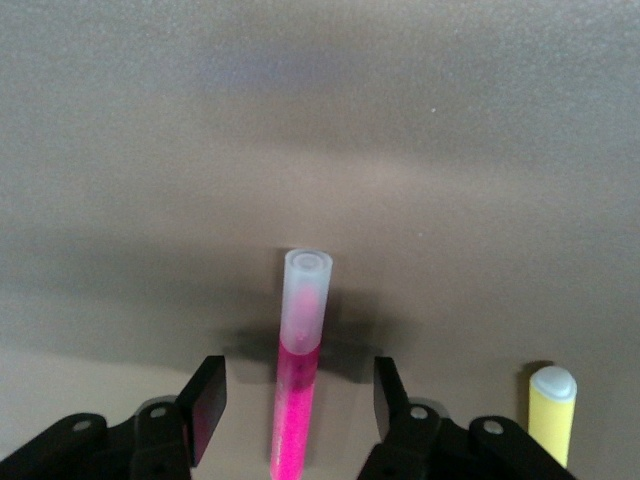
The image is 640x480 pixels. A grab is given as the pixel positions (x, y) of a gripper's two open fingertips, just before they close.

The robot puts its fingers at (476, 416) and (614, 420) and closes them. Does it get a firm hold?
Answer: Yes

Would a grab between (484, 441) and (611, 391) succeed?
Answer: No

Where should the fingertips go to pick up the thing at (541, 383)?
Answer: [[496, 408], [600, 405]]

